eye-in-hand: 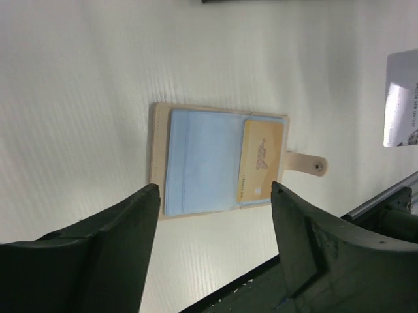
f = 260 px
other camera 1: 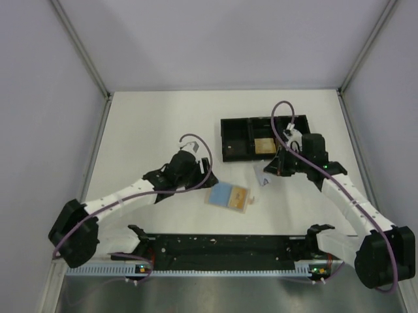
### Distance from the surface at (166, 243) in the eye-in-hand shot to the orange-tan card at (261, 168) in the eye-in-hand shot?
12.4 centimeters.

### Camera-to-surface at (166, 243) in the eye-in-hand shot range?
23.9 centimeters.

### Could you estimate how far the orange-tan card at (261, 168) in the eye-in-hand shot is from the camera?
27.7 centimeters.

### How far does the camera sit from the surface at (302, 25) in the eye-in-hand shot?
27.3 centimeters.

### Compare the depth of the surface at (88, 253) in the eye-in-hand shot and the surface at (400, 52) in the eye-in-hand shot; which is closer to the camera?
The surface at (88, 253) in the eye-in-hand shot.

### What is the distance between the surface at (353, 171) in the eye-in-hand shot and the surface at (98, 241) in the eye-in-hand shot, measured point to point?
39.3 centimeters.

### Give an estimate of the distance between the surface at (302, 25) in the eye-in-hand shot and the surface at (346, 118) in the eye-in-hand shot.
14.3 centimeters.

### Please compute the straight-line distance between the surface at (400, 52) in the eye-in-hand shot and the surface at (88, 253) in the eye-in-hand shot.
48.0 centimeters.

